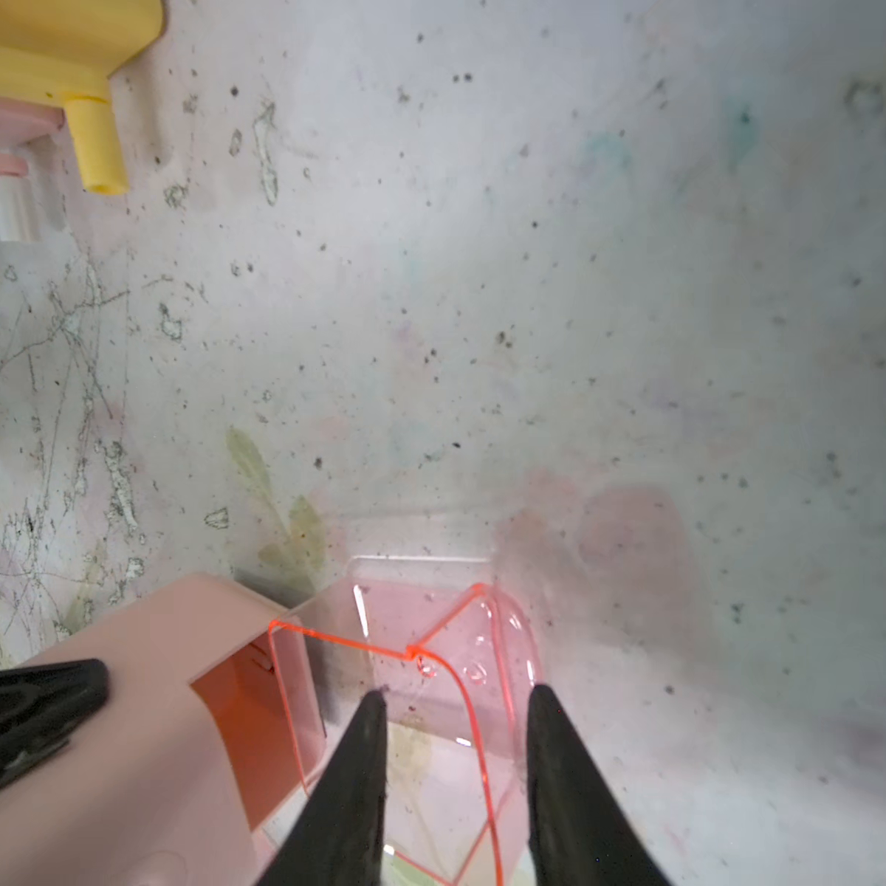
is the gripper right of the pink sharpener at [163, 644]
Yes.
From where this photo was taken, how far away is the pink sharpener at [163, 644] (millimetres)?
About 139 mm.
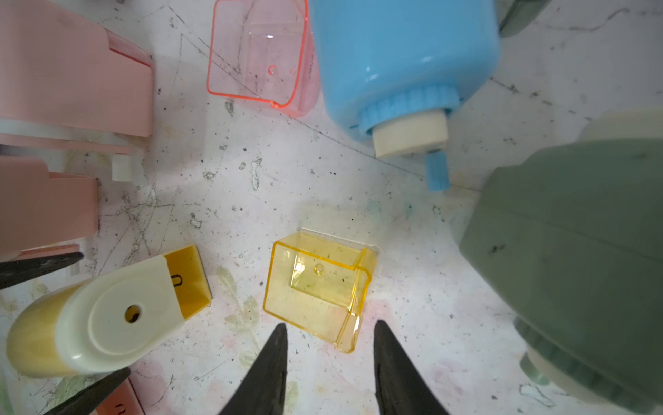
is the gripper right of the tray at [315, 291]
Yes.
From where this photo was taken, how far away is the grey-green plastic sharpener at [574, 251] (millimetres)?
About 64 mm.
